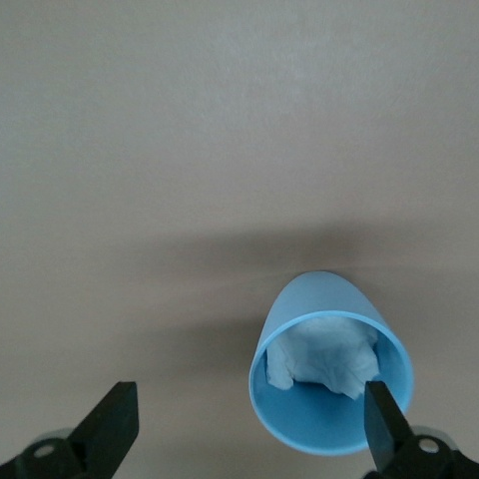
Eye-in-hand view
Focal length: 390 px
(1) The blue cup at (314,419), left or right of the fingertips, and how much, in metres? Positive means right.
Solution: +0.03
(2) How much does the wrist need to advance for the fingertips to be even with the blue cup at (314,419), in metres?
Solution: 0.05
